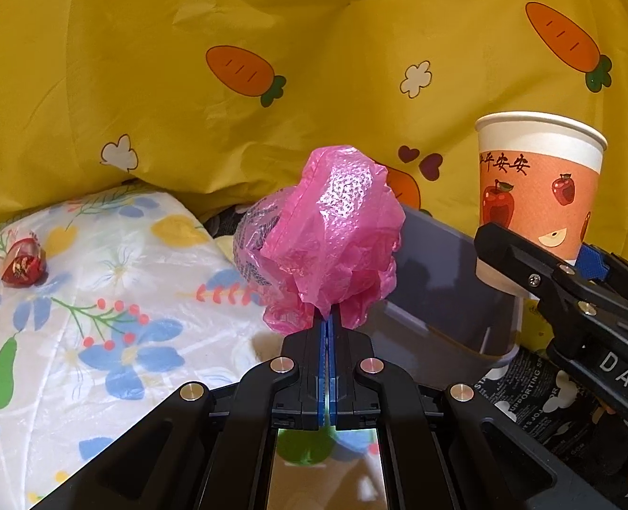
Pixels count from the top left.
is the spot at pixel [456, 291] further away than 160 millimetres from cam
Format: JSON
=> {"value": true}
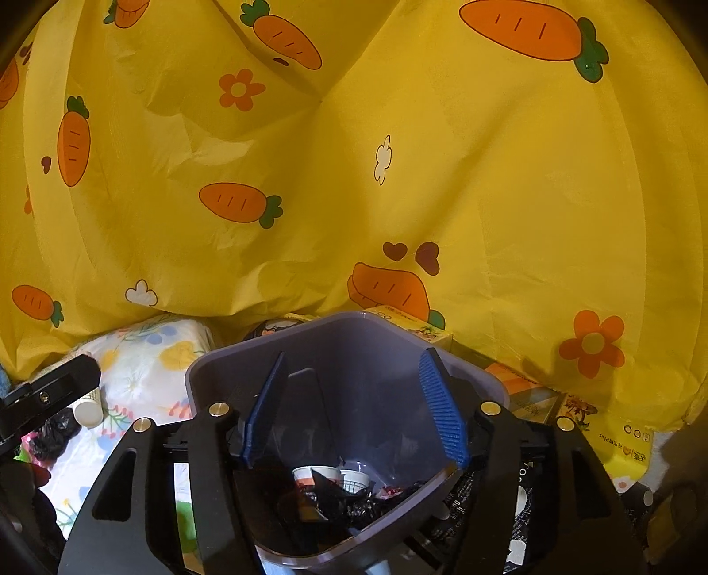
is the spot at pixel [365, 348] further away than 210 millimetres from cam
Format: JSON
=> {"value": true}
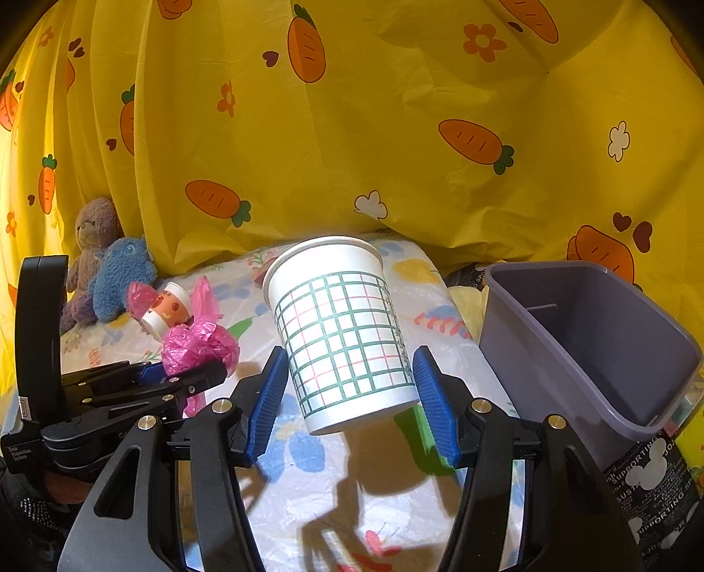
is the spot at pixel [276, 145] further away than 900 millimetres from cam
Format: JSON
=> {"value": false}
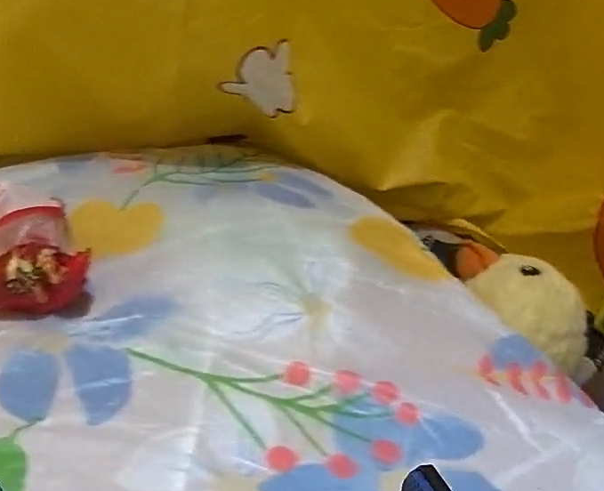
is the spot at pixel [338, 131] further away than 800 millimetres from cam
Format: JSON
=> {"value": false}
